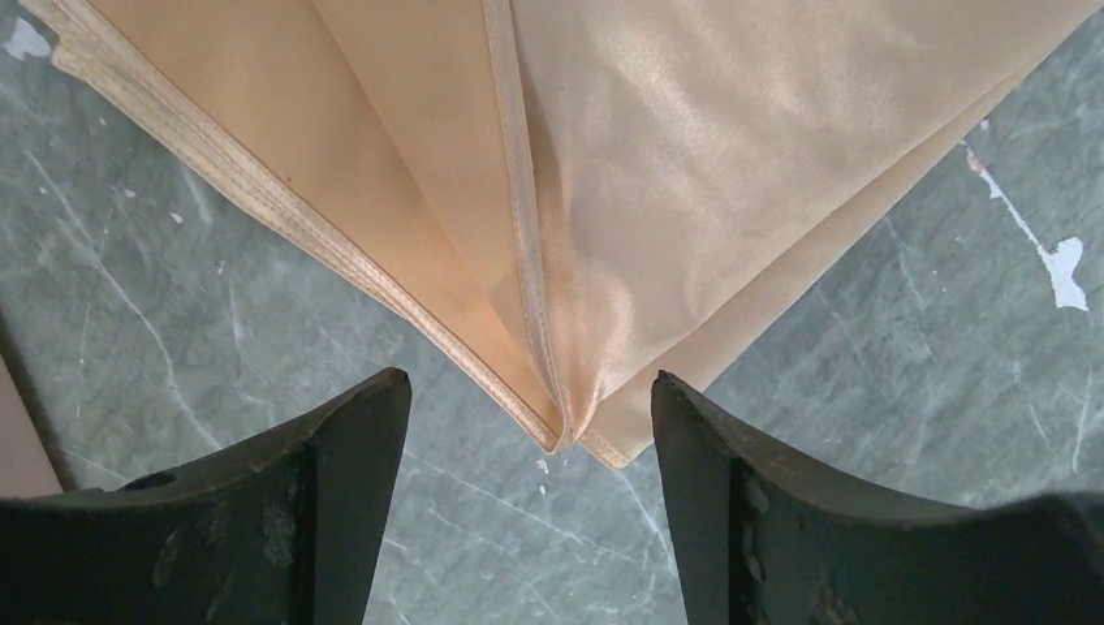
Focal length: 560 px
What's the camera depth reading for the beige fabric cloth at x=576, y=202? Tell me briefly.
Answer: Around 19.0 cm.
